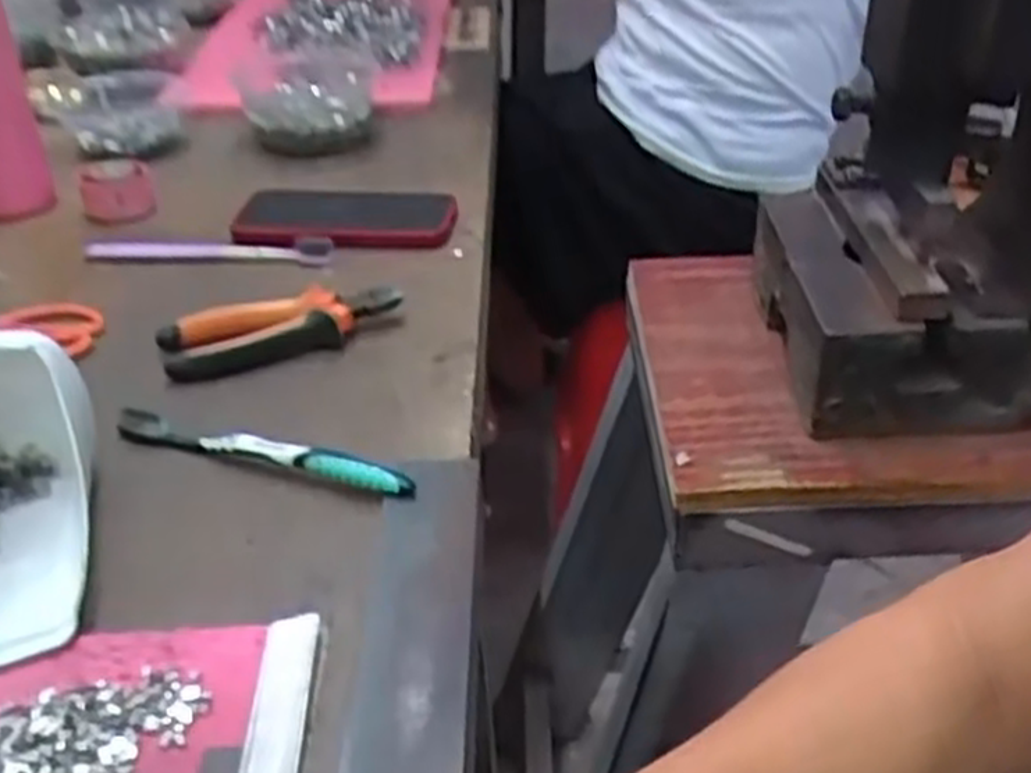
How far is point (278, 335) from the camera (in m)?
0.670
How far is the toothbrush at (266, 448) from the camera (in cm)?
57.7
